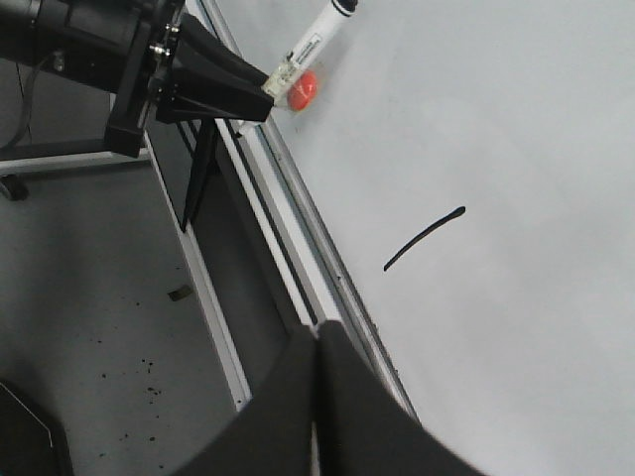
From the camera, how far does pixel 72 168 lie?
1.269 m

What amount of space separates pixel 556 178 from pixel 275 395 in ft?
0.587

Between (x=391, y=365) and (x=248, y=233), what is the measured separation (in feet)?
0.889

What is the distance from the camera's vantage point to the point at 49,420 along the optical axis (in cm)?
96.0

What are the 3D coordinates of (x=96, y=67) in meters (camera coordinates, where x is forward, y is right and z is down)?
(0.283, -0.130, -0.092)

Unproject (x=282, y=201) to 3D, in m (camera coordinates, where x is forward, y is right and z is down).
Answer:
(0.460, -0.037, -0.025)

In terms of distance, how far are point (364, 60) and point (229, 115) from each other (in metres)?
0.095

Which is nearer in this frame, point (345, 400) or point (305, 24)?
point (345, 400)

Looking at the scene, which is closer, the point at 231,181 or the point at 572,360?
the point at 572,360

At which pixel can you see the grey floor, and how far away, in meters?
[89,297], 1.157 meters

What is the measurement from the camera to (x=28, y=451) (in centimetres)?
84.9

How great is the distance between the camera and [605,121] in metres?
0.192

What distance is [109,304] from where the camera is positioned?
1.164 meters

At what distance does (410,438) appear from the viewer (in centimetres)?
6.8

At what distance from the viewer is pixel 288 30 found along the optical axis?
0.389 meters

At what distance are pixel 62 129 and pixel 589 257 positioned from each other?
1223mm

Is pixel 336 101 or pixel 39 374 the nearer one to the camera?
pixel 336 101

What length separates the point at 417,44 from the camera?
0.272 m
